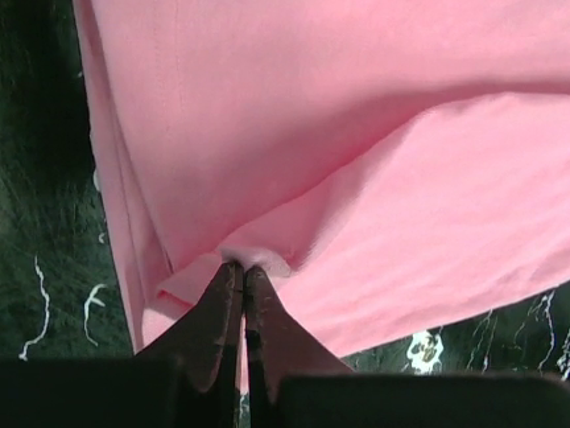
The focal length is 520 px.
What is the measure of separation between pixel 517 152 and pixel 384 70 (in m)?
0.09

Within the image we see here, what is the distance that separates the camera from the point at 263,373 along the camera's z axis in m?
0.07

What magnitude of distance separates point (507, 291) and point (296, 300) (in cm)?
13.2

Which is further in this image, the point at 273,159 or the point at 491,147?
the point at 491,147

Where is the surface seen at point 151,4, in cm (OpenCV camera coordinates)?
(-3.9, -6.1, 14.8)

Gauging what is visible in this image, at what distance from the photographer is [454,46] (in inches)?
8.07

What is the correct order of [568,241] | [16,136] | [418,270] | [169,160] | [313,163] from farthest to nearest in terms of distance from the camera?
[568,241] → [418,270] → [313,163] → [169,160] → [16,136]

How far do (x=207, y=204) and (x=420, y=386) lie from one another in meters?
0.16

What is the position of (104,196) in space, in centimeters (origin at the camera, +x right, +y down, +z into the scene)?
(-6.1, -0.6, 17.0)

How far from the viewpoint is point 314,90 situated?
18.7 cm

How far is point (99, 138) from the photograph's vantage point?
0.530 ft

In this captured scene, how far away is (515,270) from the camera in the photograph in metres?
0.28

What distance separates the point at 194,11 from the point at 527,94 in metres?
0.15

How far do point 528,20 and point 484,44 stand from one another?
0.83 inches

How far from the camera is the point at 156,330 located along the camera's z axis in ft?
0.63

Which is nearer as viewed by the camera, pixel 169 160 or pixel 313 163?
pixel 169 160

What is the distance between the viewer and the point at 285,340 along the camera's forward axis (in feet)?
0.30

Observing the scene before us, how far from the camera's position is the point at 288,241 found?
194 mm

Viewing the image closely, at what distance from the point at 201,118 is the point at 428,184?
0.11 m

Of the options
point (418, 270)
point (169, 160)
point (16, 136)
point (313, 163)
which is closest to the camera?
point (16, 136)

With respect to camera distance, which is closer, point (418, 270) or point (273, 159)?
point (273, 159)

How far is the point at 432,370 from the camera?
0.30m

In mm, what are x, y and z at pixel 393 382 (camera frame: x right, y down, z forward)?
(7, 11, 33)
